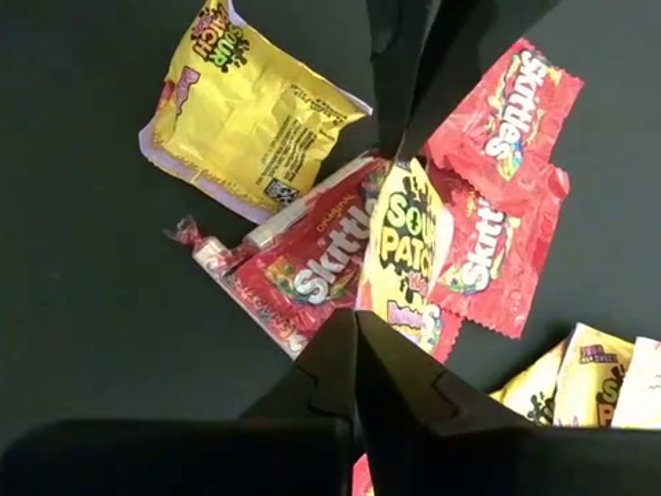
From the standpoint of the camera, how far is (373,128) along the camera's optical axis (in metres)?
0.197

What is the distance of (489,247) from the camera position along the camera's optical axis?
200 millimetres

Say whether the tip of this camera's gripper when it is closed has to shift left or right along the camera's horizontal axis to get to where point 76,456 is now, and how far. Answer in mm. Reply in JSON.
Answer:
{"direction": "left", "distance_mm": 28}

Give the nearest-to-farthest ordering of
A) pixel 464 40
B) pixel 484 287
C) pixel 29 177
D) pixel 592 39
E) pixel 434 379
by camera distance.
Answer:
pixel 434 379, pixel 464 40, pixel 29 177, pixel 484 287, pixel 592 39

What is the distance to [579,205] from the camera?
223 millimetres

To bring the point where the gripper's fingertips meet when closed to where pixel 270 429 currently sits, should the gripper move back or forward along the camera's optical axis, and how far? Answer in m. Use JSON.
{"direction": "back", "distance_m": 0.074}

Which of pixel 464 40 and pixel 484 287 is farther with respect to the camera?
pixel 484 287

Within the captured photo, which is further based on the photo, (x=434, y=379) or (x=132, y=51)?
(x=132, y=51)

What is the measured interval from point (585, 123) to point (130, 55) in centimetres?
21.3

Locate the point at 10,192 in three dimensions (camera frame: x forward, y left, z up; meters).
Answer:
(0.165, 0.121, 0.021)

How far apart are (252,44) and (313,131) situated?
41 millimetres

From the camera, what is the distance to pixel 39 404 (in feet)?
0.552

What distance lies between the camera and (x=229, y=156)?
6.79 inches

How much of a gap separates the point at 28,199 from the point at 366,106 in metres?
0.136

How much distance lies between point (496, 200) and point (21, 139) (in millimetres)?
195

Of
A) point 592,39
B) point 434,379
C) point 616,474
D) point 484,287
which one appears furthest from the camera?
point 592,39

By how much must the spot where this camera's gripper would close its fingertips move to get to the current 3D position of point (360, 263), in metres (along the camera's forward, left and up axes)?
(0.063, -0.004, 0.013)

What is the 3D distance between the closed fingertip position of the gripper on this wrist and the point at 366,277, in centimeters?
2.0

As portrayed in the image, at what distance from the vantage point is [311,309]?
0.177 m

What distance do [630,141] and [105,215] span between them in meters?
0.252

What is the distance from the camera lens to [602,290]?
0.746ft

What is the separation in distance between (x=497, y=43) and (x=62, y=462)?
0.106m

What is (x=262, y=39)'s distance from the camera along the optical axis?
0.174 m

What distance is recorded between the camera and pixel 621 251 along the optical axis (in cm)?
23.0

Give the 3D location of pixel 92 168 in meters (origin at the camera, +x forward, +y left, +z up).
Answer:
(0.171, 0.093, 0.031)

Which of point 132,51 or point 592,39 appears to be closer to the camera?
point 132,51

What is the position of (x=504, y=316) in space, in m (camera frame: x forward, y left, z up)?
(0.207, -0.080, -0.031)
